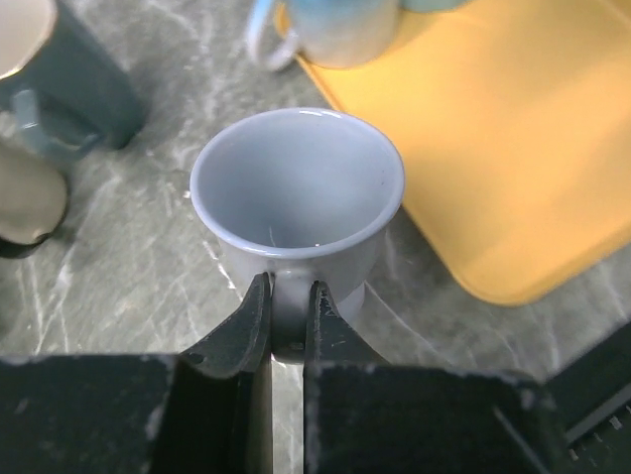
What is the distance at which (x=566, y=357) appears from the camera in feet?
0.789

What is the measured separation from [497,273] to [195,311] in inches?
8.36

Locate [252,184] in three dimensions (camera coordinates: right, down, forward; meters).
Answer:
(-0.030, -0.025, 0.188)

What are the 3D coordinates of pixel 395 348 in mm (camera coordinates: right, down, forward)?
(53, 73, 259)

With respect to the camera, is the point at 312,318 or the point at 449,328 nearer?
the point at 312,318

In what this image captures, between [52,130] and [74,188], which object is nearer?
[52,130]

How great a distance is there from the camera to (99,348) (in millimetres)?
294

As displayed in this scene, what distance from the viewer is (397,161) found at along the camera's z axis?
162 mm

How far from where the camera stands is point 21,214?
290 millimetres

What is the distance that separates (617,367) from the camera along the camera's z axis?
0.236 m

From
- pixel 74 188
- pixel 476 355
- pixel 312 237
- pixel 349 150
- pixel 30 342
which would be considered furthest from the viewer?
pixel 74 188

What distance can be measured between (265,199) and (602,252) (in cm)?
21.1

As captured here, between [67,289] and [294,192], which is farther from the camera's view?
[67,289]

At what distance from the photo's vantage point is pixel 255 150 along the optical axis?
0.184m

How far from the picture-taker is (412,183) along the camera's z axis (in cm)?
28.4

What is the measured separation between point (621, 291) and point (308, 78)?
26.9 cm

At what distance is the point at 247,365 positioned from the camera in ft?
0.231

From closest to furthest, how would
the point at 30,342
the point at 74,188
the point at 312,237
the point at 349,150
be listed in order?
the point at 349,150 → the point at 312,237 → the point at 30,342 → the point at 74,188

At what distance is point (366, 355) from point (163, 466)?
0.169ft

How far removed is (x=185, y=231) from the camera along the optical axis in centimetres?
30.7

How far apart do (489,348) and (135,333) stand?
249mm

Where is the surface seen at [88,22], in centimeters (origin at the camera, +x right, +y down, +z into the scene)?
(-22.4, -21.1, 38.6)

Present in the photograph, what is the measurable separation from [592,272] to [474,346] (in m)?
0.089
